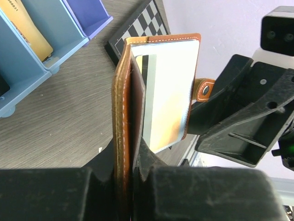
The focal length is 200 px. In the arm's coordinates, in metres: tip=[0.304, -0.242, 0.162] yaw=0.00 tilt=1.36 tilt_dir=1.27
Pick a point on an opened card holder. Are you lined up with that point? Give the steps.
Opened card holder: pixel (121, 105)
Spot straight below the gripper: (24, 150)
Error right in the picture ~ -0.066 m (measured in the arm's xy plane; from this camera angle, the point appears right of the landing spot)
Error up in the picture ~ -0.006 m (measured in the arm's xy plane; from this camera angle, the point appears above the landing spot)
Picture right, in the arm's axes = (cos(yaw), sin(yaw)) = (cos(0.00), sin(0.00)) = (1.000, 0.000)
Picture up, in the arm's axes = (-sin(yaw), cos(yaw)) = (0.000, 1.000)
Move = error right * picture right + error up * picture up = -0.066 * (1.000, 0.000) + (-0.006) * (0.000, 1.000) = (-0.066, -0.006) m
Target = tip + move = (0.304, -0.242) + (-0.066, -0.006) = (0.238, -0.248) m
Length of the move = sqrt((-0.066)**2 + (-0.006)**2) = 0.066 m
Lined up (within 0.02 m)? 0.066 >= 0.02, so no
